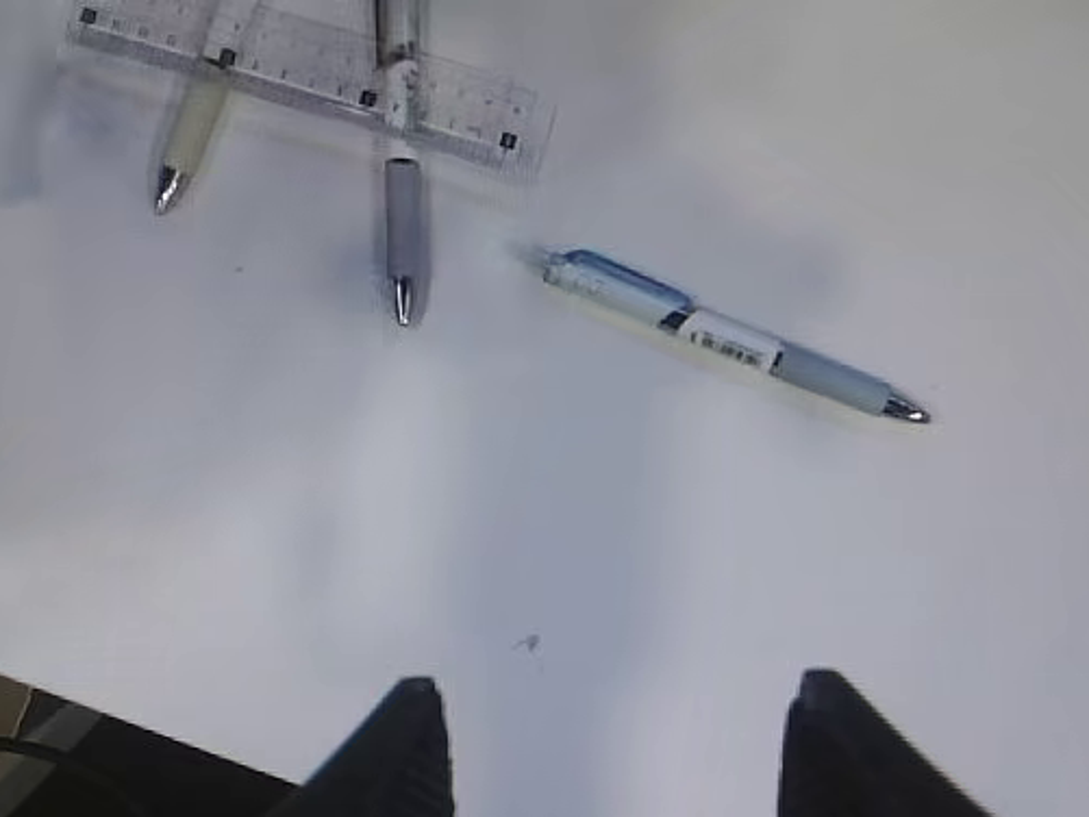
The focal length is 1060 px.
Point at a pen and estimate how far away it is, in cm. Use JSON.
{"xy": [581, 272], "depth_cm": 35.9}
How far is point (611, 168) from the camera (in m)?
0.369
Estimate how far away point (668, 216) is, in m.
0.368
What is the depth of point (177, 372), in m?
0.372
